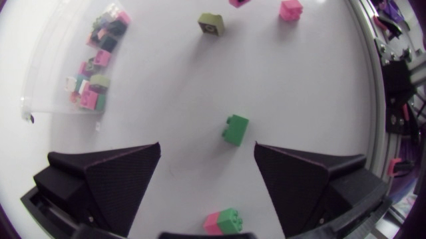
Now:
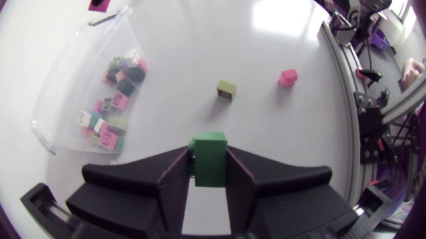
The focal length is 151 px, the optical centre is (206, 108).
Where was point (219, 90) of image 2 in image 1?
[202, 24]
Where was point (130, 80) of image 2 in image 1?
[111, 35]
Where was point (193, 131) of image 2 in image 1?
[174, 76]
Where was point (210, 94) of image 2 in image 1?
[194, 33]
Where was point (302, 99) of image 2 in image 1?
[311, 37]
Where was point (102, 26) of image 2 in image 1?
out of view
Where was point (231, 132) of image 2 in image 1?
[219, 74]
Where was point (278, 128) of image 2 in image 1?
[281, 69]
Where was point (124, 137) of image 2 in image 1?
[107, 94]
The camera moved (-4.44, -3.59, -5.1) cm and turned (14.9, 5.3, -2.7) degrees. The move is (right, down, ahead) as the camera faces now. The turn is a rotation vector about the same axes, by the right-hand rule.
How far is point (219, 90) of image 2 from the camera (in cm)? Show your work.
In image 1: (202, 24)
Lens distortion: too large to triangulate
Depth ≈ 27.4 cm
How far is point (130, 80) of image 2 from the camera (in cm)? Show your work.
In image 1: (111, 35)
Lens distortion: too large to triangulate
Depth ≈ 28.9 cm
